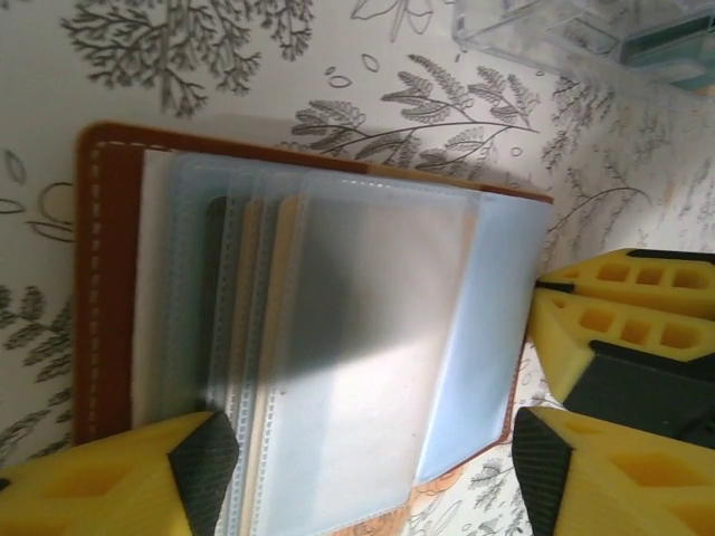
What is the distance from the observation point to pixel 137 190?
7.5cm

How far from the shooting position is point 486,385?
0.156 metres

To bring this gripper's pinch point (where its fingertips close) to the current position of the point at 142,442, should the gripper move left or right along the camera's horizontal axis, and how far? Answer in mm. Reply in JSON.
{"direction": "left", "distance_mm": 40}

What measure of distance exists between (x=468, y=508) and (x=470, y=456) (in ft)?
0.184

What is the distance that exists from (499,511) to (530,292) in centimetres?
13.3

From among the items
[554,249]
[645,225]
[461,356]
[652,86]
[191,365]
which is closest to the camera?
[191,365]

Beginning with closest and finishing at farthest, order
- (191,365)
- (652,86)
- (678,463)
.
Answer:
(678,463) < (191,365) < (652,86)

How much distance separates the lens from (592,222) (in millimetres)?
205

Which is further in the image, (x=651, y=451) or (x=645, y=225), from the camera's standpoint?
(x=645, y=225)

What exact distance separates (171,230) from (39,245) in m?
0.021

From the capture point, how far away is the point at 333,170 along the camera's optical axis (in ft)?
0.313

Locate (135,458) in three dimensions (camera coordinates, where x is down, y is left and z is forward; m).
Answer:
(0.031, 0.036, 0.069)

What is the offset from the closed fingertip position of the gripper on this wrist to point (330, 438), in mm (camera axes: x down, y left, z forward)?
(9, 10, 17)

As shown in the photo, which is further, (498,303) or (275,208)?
(498,303)

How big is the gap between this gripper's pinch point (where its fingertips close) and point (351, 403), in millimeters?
19

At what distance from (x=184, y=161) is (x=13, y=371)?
47 mm

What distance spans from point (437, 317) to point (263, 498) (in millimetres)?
66

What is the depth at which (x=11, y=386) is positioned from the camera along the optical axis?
7.5 centimetres

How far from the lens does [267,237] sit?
86 mm

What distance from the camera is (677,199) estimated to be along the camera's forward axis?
0.906ft

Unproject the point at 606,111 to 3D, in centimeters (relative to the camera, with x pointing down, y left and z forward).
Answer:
(-6.8, -10.5, 18.5)

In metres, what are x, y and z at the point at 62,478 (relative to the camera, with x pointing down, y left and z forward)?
(0.033, 0.047, 0.067)

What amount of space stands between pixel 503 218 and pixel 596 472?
8.7 centimetres

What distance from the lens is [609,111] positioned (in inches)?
7.38

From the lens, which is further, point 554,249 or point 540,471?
point 554,249

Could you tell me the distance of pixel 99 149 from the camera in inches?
2.84

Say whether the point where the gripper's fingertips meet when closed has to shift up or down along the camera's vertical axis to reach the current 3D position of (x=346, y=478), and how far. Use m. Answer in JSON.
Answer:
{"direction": "down", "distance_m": 0.023}
